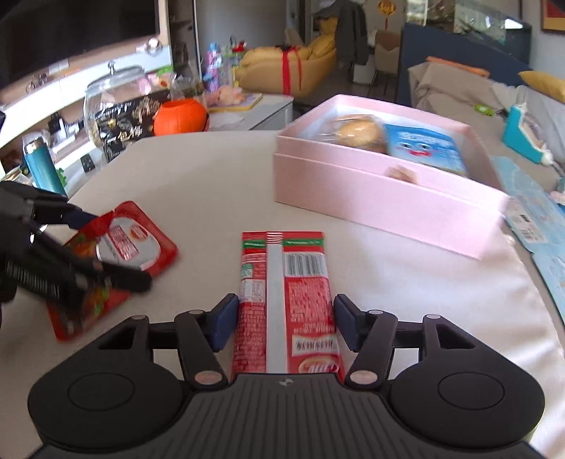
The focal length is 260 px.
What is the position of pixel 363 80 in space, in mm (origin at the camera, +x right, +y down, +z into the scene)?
(1145, -2337, 3280)

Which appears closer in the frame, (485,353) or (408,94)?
(485,353)

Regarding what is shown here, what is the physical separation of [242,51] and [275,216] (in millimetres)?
3823

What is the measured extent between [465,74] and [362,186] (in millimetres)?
1630

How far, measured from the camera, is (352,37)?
1.325m

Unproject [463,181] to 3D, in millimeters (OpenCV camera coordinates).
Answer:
(129, -42, 158)

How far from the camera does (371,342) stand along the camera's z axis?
7.3cm

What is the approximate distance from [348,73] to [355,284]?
13.883ft

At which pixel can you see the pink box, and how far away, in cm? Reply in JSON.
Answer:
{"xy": [385, 198], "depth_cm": 19.6}

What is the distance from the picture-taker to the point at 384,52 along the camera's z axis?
2176mm

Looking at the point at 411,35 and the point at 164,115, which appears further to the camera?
the point at 411,35

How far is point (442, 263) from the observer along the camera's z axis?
0.609 feet

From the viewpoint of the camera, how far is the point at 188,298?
0.170 metres

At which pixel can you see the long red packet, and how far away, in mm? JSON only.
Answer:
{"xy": [286, 303], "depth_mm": 141}

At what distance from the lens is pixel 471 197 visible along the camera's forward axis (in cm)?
16.1

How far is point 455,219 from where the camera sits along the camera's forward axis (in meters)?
0.177

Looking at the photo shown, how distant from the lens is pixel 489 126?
0.802 metres

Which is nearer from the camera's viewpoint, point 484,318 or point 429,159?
point 484,318

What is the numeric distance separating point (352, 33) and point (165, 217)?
178.6 centimetres
